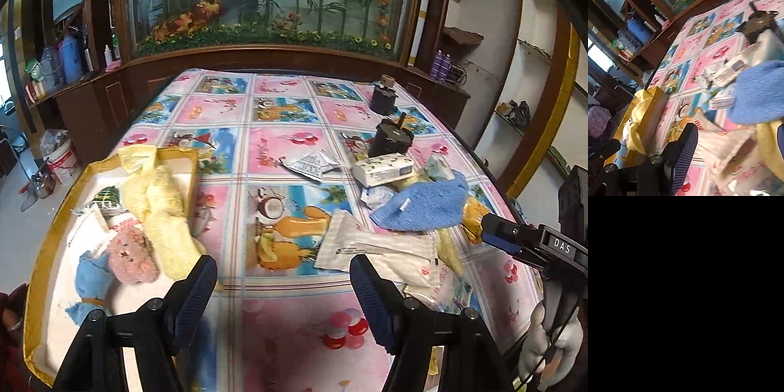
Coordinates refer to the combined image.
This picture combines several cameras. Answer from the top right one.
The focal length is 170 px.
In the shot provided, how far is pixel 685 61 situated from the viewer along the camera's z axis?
0.500m

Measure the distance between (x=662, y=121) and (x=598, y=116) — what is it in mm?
3604

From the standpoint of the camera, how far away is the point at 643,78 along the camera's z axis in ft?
7.401

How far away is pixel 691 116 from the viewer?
12.22 inches

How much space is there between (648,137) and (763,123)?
27.7cm

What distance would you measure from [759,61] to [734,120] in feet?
0.268

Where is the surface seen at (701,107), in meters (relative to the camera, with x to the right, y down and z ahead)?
(0.028, 0.016, 0.301)

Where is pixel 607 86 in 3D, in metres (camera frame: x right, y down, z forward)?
(-1.869, -0.213, 3.639)

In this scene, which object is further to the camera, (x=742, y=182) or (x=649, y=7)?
(x=649, y=7)

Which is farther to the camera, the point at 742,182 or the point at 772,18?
the point at 772,18

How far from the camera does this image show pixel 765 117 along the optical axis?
147 mm

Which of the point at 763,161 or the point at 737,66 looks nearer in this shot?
the point at 763,161

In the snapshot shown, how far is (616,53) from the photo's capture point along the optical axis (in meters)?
2.156

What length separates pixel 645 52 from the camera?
1.834 meters

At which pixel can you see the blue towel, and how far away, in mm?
[775, 83], 133 mm

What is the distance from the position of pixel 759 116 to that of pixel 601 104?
15.774ft

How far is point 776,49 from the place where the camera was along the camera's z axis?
0.487 ft

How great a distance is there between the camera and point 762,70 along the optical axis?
0.139 m
